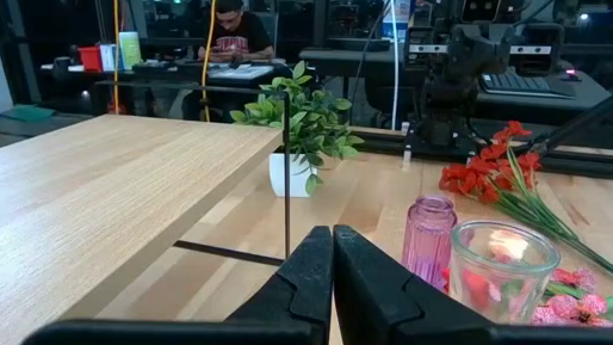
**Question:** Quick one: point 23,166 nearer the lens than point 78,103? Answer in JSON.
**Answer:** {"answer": true}

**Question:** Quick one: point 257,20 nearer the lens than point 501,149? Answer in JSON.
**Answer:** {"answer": false}

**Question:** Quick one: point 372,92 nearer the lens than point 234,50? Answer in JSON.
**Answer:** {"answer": true}

